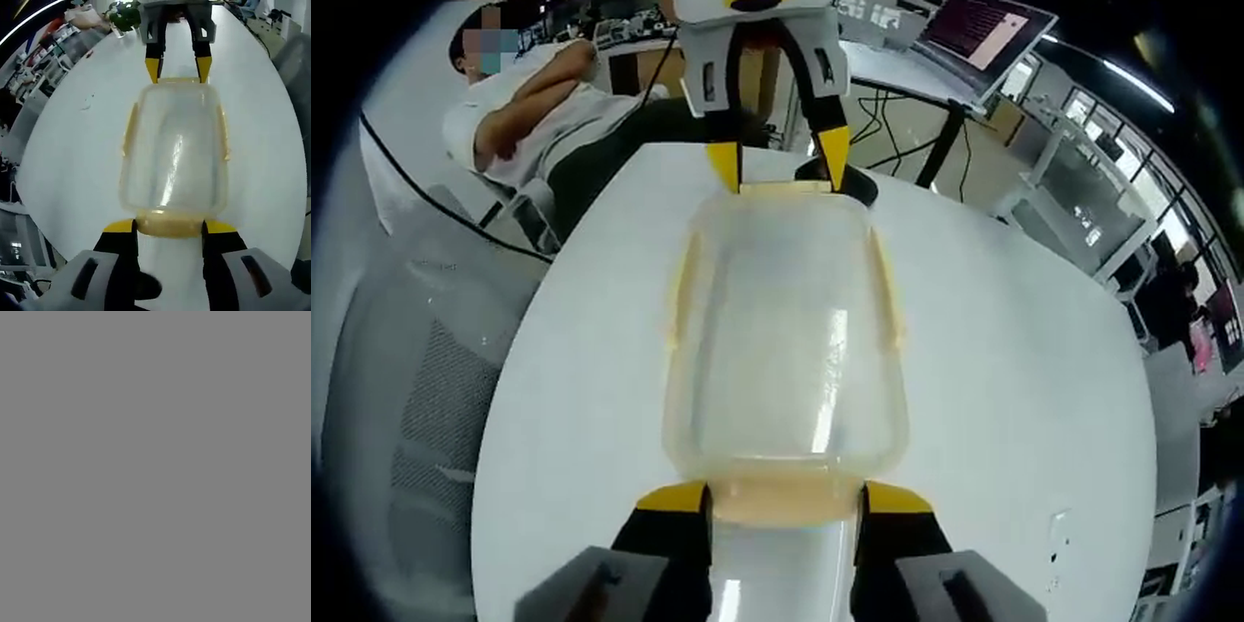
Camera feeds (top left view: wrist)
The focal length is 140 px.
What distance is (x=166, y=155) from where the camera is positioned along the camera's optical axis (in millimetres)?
179

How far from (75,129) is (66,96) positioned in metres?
0.314

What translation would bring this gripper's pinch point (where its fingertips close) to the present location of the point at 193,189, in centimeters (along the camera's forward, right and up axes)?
(3.3, 3.4, 1.1)

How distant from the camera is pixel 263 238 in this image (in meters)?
0.139

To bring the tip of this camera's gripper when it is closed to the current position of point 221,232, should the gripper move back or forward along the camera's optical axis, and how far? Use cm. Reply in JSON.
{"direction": "back", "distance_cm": 4.9}

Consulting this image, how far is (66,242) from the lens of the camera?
258 millimetres

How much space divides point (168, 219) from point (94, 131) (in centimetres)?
31.2

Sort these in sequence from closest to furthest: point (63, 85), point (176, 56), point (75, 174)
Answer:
point (75, 174), point (176, 56), point (63, 85)

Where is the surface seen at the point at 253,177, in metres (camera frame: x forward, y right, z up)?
(0.181, 0.158, -0.037)

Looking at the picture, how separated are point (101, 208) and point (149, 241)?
119 millimetres

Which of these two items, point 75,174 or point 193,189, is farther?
point 75,174

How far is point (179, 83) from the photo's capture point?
7.08 inches

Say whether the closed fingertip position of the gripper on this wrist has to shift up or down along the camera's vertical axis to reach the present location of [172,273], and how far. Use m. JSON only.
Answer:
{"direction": "down", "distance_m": 0.148}

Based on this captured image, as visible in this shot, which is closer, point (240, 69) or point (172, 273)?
point (172, 273)

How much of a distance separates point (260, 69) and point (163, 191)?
409 mm

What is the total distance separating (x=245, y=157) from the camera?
19.7cm

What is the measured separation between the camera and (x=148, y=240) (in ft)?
0.667

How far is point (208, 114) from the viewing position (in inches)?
7.29

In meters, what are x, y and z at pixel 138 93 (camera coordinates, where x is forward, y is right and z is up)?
(0.337, -0.048, 0.163)

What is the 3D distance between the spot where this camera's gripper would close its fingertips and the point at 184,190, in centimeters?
4.3

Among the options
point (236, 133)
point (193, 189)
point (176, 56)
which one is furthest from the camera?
point (176, 56)

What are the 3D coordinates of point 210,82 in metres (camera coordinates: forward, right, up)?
(0.276, 0.126, 0.175)

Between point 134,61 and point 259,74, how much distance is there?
424 mm

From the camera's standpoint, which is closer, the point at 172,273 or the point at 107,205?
the point at 172,273

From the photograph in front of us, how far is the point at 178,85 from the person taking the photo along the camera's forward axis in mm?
185

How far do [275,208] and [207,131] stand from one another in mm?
174

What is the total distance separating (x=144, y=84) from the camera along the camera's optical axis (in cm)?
34.5
